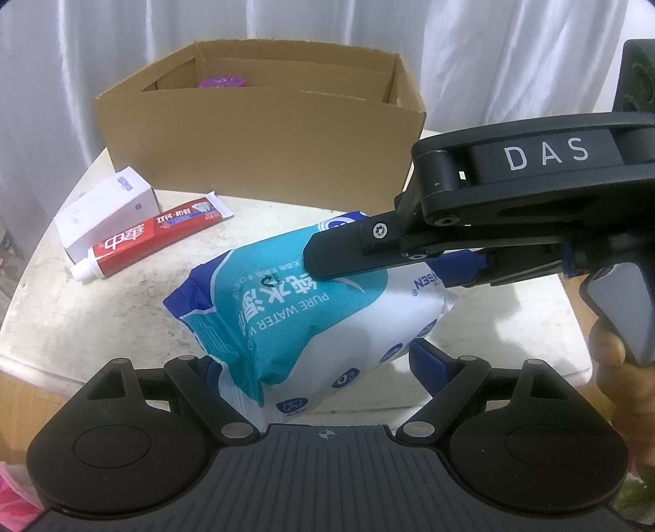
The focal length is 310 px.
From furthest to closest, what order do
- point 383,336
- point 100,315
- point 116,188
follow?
point 116,188
point 100,315
point 383,336

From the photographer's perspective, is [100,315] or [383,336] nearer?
[383,336]

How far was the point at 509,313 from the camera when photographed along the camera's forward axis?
226mm

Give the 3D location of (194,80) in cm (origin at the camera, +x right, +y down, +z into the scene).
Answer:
(-19.6, -27.7, 36.3)

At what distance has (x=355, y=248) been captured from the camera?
97mm

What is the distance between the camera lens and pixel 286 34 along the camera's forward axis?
0.384 m

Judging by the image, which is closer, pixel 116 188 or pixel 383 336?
pixel 383 336

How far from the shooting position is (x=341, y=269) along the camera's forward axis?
0.101m

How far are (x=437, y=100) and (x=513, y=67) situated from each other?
0.716 ft

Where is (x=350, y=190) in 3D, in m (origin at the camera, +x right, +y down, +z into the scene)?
(0.019, -0.067, 0.258)

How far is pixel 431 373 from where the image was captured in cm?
10.6

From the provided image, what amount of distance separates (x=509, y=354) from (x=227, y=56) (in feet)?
1.587

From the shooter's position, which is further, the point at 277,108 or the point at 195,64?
the point at 195,64

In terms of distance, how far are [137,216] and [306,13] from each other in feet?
1.340

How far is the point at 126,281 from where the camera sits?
0.209 meters

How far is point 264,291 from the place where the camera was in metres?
0.104

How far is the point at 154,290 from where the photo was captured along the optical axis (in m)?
0.208

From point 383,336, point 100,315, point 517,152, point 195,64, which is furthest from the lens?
point 195,64

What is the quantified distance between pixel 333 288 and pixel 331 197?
174mm

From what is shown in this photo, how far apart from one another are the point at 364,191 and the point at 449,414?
21.7 centimetres

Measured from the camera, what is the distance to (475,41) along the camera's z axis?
0.380 meters

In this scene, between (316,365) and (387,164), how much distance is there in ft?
0.591

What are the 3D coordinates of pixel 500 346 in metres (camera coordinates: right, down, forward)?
(0.132, 0.059, 0.206)
